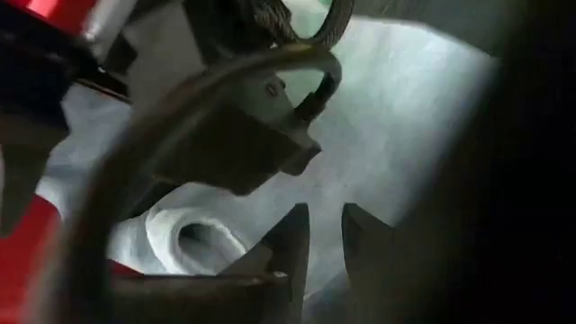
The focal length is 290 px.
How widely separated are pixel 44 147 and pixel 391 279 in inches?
4.82

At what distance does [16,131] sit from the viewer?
9.6 cm

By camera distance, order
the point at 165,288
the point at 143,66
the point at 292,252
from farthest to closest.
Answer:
1. the point at 143,66
2. the point at 292,252
3. the point at 165,288

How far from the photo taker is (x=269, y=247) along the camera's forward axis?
7.0 cm

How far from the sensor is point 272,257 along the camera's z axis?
64 millimetres

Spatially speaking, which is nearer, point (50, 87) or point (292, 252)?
point (292, 252)

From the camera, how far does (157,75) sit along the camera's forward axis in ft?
0.29

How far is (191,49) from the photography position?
0.287 ft

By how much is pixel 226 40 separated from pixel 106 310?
3.13 inches

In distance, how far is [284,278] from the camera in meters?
0.06

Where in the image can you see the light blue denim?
(423, 135)

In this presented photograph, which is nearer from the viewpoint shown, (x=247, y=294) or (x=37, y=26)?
(x=247, y=294)

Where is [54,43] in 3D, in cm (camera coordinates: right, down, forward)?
(-7.4, -3.8, 9.0)

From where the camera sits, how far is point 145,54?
0.09 meters

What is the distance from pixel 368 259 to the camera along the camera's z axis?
0.07 m

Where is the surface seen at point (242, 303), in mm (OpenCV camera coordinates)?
(-6, 17, 36)
